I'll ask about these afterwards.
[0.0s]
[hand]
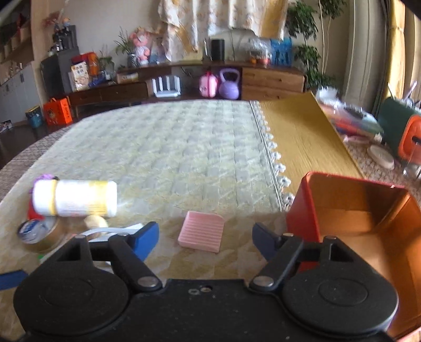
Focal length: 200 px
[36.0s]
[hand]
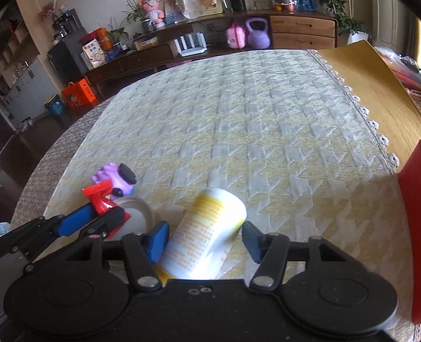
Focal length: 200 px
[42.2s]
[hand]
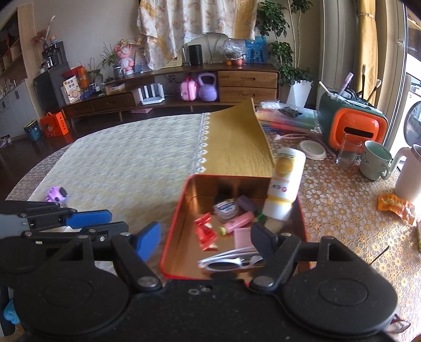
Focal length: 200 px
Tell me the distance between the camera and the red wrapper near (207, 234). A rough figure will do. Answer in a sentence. From where the picture was taken, the red wrapper near (207, 234) is about 28 cm away.
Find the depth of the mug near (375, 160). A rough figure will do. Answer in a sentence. The distance from the camera to the mug near (375, 160) is 33 cm.
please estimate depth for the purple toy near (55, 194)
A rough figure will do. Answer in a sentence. The image puts the purple toy near (55, 194) at a depth of 36 cm.
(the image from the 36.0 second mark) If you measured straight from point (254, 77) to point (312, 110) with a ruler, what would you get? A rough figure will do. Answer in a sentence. From point (254, 77) to point (312, 110) it is 14 cm.
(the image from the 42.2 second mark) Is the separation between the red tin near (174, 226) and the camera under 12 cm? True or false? false
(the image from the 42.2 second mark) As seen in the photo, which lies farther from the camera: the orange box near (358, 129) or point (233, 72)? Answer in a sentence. Checking the orange box near (358, 129) against point (233, 72), the farther from the camera turns out to be point (233, 72).
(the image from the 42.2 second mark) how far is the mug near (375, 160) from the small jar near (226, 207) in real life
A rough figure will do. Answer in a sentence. As the crow flies, the small jar near (226, 207) to the mug near (375, 160) is 37 cm.
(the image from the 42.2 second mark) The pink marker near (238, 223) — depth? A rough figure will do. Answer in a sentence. Relative to the camera, the pink marker near (238, 223) sits at a depth of 30 cm.
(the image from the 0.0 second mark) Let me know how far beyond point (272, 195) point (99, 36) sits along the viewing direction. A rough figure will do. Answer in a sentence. Measured from the camera, point (99, 36) sits behind point (272, 195) by 129 cm.
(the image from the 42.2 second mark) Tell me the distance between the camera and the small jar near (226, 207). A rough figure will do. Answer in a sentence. The z-distance from the camera to the small jar near (226, 207) is 32 cm.
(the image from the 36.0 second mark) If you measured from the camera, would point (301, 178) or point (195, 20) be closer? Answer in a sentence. Checking point (301, 178) against point (195, 20), the one with less depth is point (301, 178).
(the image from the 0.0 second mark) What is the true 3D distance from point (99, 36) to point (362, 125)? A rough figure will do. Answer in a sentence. Point (99, 36) and point (362, 125) sit about 248 cm from each other.
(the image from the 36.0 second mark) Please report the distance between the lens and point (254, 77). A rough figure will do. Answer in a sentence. The estimated depth of point (254, 77) from the camera is 33 cm.
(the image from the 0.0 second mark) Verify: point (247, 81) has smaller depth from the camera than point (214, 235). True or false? false
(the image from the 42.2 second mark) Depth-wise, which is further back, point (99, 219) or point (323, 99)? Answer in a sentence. Checking point (99, 219) against point (323, 99), the farther from the camera turns out to be point (323, 99).
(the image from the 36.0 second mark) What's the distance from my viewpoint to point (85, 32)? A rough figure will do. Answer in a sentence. From the lens, point (85, 32) is about 147 cm away.
